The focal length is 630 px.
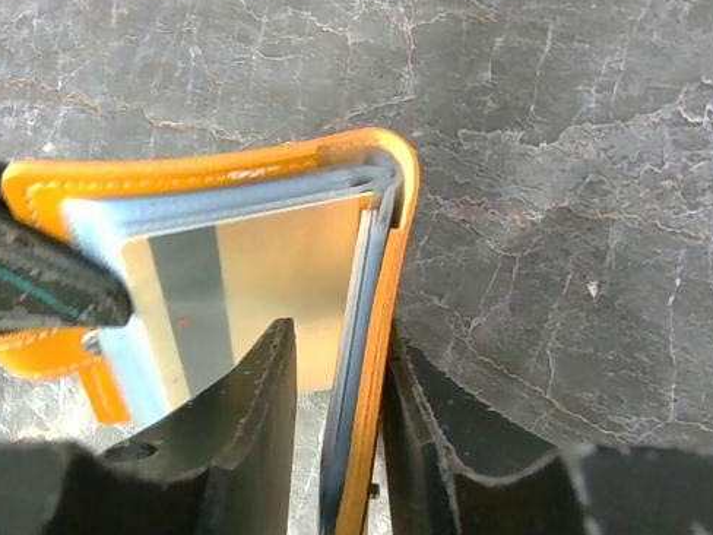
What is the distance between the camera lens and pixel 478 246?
0.613ft

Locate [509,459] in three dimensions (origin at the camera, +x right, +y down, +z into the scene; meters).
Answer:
(0.017, 0.022, 0.071)

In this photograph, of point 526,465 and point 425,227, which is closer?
point 526,465

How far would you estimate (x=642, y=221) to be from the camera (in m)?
0.164

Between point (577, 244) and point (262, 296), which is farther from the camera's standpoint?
point (577, 244)

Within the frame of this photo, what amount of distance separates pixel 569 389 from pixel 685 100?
80 mm

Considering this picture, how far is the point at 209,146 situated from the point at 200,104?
2.0cm

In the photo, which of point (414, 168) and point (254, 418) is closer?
point (254, 418)

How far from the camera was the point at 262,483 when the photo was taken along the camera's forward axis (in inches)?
3.51

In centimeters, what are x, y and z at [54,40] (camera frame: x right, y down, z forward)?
(-15.5, -11.7, 31.8)

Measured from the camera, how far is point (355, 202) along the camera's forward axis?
12.4cm

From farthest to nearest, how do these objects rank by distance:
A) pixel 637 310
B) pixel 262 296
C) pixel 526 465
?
pixel 637 310 → pixel 262 296 → pixel 526 465

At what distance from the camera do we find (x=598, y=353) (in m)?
0.167

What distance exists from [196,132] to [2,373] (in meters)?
0.168

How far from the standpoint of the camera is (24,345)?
5.53 inches

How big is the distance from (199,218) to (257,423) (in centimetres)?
4.7

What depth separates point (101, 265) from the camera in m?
0.126

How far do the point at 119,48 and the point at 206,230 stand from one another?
0.208 meters

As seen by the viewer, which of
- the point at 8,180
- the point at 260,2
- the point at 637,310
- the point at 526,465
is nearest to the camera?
the point at 526,465

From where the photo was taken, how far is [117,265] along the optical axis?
4.88 inches

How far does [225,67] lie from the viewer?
0.250 m

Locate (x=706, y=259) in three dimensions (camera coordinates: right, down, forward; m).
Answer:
(0.086, -0.002, 0.155)

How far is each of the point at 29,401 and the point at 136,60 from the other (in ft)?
0.553
